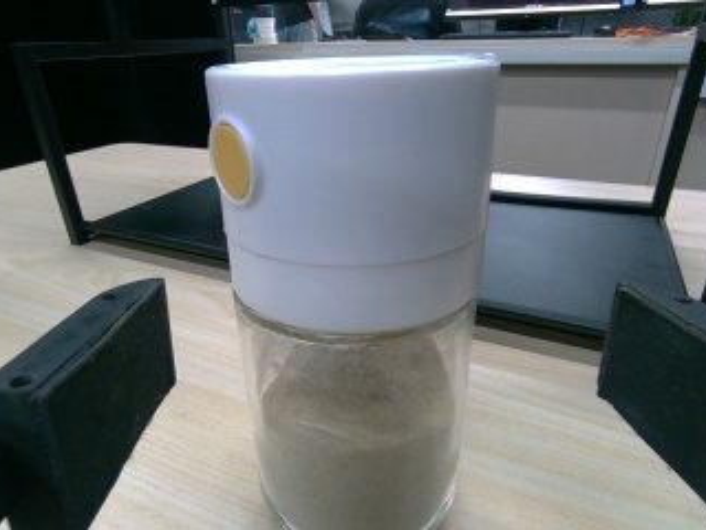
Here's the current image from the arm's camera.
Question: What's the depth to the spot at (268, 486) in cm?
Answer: Close to 14.2 cm.

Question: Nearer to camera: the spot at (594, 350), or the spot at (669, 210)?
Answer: The closer one is the spot at (594, 350).

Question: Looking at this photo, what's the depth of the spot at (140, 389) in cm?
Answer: 8.2 cm, roughly.

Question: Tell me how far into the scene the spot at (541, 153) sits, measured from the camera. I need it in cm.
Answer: Approximately 148.9 cm.

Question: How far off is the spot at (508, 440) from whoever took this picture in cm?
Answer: 18.1 cm, roughly.

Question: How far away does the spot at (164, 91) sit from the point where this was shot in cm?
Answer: About 144.4 cm.

